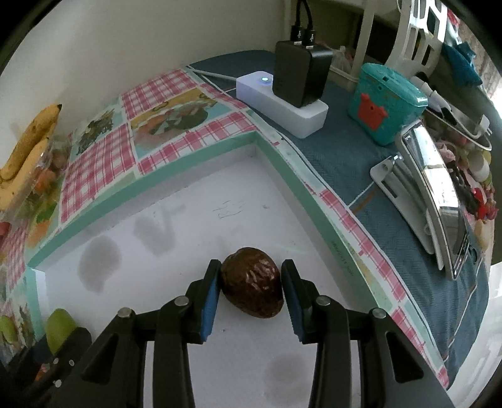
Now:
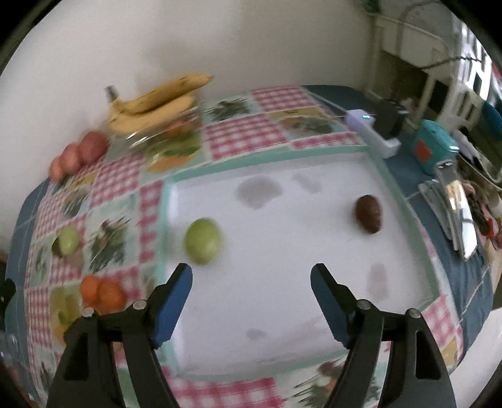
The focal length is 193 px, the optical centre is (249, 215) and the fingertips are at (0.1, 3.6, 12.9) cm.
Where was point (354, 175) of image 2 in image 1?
[237, 193]
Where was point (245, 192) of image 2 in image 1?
[87, 267]
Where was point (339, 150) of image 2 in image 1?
[208, 154]
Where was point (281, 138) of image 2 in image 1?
[127, 161]
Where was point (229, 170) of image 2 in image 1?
[72, 237]
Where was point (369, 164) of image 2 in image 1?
[265, 162]
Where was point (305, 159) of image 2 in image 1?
[154, 190]
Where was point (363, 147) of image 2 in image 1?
[250, 135]
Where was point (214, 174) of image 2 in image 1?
[61, 248]
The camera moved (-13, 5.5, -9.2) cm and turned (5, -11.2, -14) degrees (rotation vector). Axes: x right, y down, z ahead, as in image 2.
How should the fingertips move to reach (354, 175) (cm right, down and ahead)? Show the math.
Same point in image 1: (237, 193)
Lens distortion: too large to triangulate
Depth ≈ 24.8 cm
Right of the camera ≈ 15.3 cm
Down from the camera ≈ -5.8 cm
From the fingertips = (right, down, depth) - fingertips = (15.3, -5.8, 24.8) - (0.1, 3.6, 12.9) = (15.2, -9.4, 11.9) cm
Between the fingers? no
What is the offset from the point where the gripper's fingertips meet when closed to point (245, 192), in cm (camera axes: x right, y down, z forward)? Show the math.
Same point in image 1: (87, 267)
Lens distortion: too large to triangulate
Depth ≈ 24.6 cm
Right of the camera = (x - centre x) · depth / focal length = (245 - 249) · 24.6 / 193 = -0.5 cm
Down from the camera = (y - centre y) · depth / focal length = (192 - 215) · 24.6 / 193 = -2.9 cm
From the fingertips = (right, down, depth) - fingertips = (-0.5, -2.9, 24.6) - (0.1, 3.6, 12.9) = (-0.6, -6.5, 11.7) cm
Between the fingers? no
